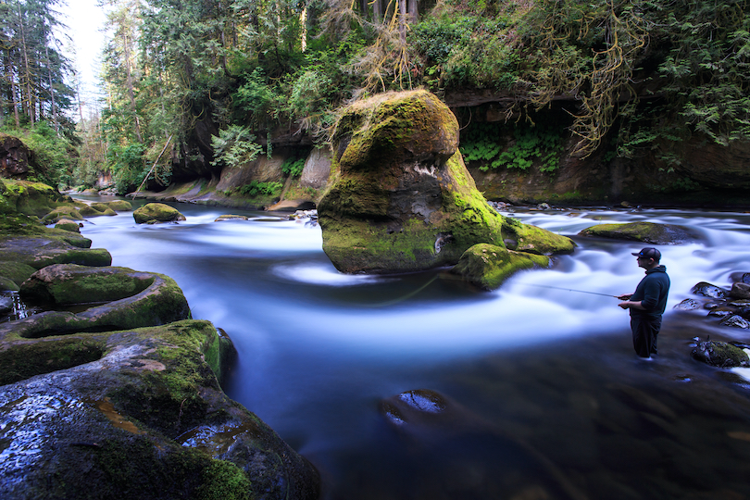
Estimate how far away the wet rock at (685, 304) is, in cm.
455.3
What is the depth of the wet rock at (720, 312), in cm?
423.4
